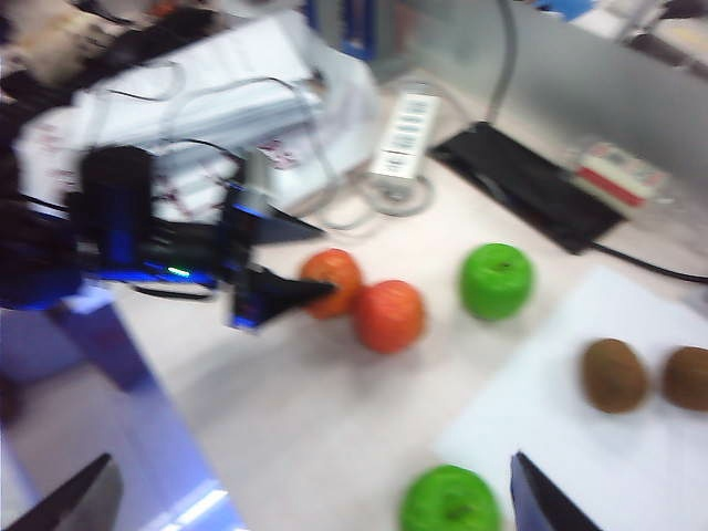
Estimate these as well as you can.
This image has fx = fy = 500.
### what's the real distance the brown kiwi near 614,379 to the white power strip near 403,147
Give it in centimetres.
~38 cm

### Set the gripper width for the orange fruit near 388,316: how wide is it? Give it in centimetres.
~7 cm

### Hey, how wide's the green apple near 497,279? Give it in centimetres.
~7 cm

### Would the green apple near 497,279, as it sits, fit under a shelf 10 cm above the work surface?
yes

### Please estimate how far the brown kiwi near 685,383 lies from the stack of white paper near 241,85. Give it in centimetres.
~64 cm

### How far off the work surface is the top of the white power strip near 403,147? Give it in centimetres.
~4 cm

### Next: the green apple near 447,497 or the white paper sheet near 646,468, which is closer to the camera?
the green apple

